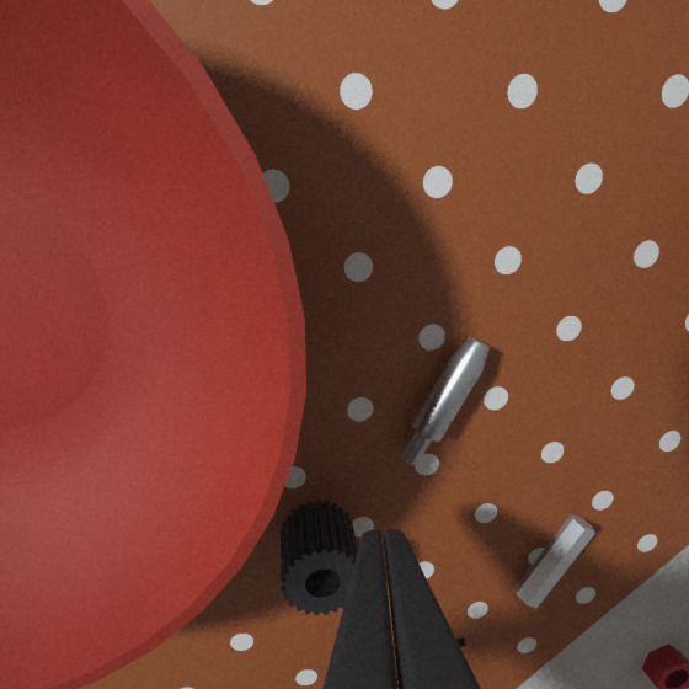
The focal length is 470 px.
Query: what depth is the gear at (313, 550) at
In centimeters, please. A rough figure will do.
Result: 13 centimetres
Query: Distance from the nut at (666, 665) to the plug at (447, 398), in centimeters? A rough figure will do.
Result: 17 centimetres
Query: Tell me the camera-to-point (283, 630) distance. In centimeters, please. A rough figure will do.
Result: 17 centimetres
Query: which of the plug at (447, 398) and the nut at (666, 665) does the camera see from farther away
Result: The nut
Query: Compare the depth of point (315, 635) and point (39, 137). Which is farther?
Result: Point (315, 635)
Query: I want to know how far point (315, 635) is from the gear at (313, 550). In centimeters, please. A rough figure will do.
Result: 6 centimetres
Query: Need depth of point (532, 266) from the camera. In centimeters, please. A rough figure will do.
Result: 14 centimetres
